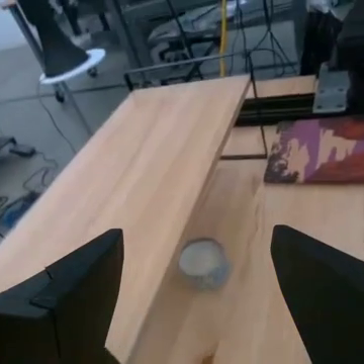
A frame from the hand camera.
How far off are the gripper fingertips from the small grey-lidded jar seen at (x=202, y=263)? (Unit: meters) Roughly is fine.
=> Approximately 0.28 m
